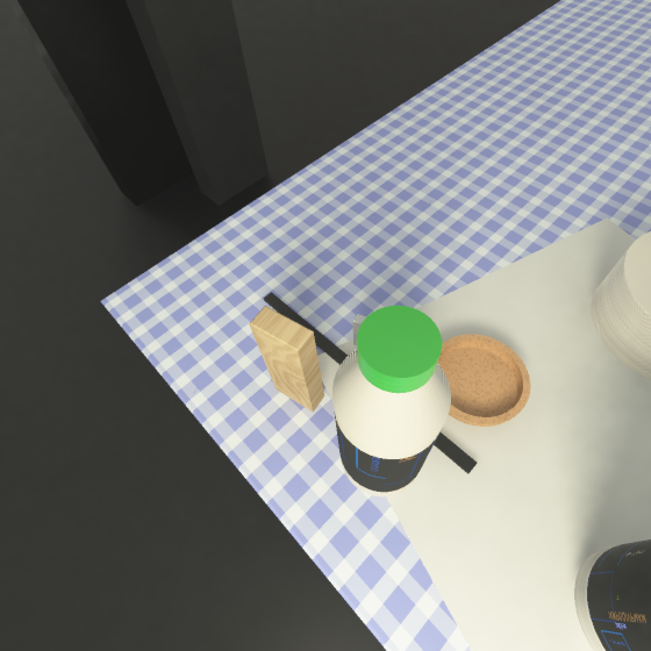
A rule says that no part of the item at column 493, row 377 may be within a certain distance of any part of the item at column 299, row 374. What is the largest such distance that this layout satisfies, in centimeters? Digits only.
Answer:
7.3
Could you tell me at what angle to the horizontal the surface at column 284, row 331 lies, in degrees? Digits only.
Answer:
0
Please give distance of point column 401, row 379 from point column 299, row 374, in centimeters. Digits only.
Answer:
11.3
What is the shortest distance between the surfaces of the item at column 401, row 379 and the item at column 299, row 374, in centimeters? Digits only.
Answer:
2.8
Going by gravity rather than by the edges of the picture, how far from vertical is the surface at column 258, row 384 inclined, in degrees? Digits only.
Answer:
90
